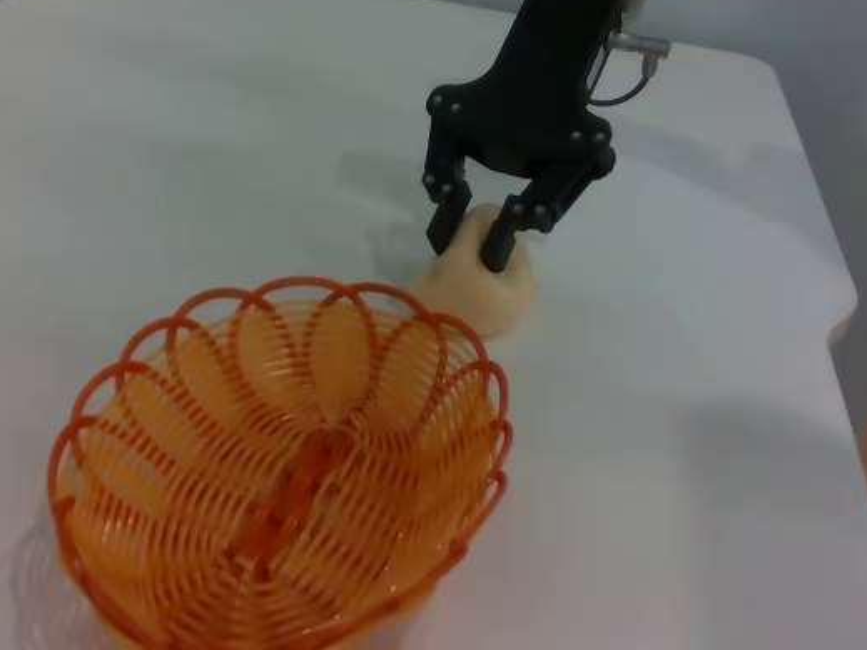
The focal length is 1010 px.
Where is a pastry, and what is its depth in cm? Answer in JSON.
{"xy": [491, 291], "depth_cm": 46.3}
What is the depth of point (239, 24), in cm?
77.5
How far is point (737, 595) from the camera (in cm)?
36.0
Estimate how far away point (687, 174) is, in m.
0.64
